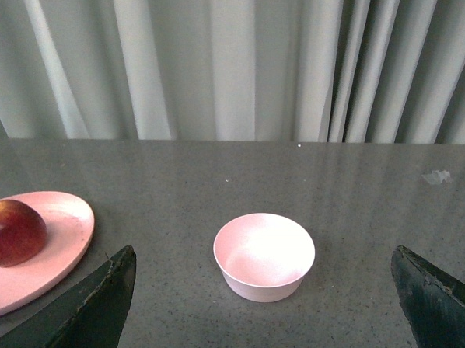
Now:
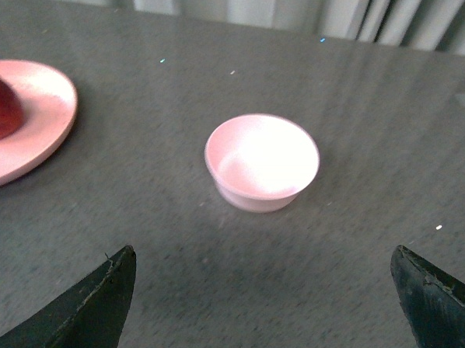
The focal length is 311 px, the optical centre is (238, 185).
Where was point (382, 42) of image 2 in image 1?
[349, 141]
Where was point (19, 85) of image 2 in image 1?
[43, 211]
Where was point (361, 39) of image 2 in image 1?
[332, 140]
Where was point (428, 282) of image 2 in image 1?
on the gripper
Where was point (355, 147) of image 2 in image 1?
[346, 231]
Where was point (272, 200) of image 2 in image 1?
[280, 288]
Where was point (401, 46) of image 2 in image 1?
[366, 142]
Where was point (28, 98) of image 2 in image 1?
[50, 221]
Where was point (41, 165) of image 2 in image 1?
[61, 282]
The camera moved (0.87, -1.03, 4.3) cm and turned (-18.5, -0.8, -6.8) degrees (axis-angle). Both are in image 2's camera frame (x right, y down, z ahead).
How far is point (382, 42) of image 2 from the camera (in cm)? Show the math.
In image 1: (349, 141)
Lens distortion: small
Corrected for the turn = (349, 141) rotated by (18.5, 0.8, 6.8) degrees = (377, 45)
Disparity in x = 377 − 382 = -5 px, too small to triangulate
Depth ≈ 59.0 cm
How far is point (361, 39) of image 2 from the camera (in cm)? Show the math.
In image 1: (332, 140)
Lens distortion: small
Corrected for the turn = (332, 140) rotated by (18.5, 0.8, 6.8) degrees = (358, 42)
Disparity in x = 358 − 361 = -3 px, too small to triangulate
Depth ≈ 59.0 cm
